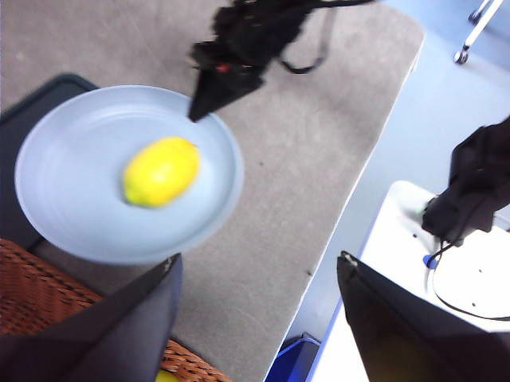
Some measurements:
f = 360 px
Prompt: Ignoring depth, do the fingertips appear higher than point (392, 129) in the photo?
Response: No

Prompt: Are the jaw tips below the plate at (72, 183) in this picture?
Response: Yes

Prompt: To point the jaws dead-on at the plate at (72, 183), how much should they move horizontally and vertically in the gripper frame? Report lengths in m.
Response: 0.193 m left, 0.051 m down

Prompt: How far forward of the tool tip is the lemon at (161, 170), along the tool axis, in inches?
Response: 9.3 in

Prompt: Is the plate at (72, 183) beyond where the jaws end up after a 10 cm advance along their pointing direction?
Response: Yes

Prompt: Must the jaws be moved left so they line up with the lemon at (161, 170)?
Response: Yes

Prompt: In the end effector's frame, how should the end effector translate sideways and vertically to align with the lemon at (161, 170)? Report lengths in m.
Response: 0.101 m left, 0.037 m down

